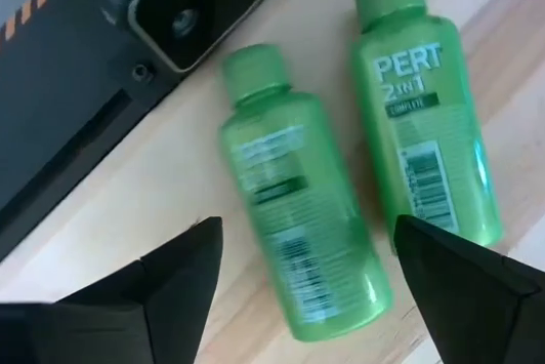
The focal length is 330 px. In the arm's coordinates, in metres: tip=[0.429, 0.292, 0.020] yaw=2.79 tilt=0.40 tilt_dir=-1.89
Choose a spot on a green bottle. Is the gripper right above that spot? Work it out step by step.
Green bottle: pixel (331, 282)
Going straight down, the gripper lands at: (317, 233)
Gap right in the image: about 0.004 m
Gap up in the image: about -0.014 m
Image right, in the arm's axes = (cos(yaw), sin(yaw)) = (cos(2.79), sin(2.79)) = (-0.939, 0.344)
Image up, in the arm's axes = (-sin(yaw), cos(yaw)) = (-0.344, -0.939)
Move = gap right * image right + gap up * image up = 0.004 * (-0.939, 0.344) + (-0.014) * (-0.344, -0.939) = (0.001, 0.015) m
New position = tip + move = (0.429, 0.292) + (0.001, 0.015) = (0.430, 0.307) m
Length of the move = sqrt(0.001^2 + 0.015^2) = 0.015 m
Lined up (within 0.02 m)? 0.015 < 0.02, so yes
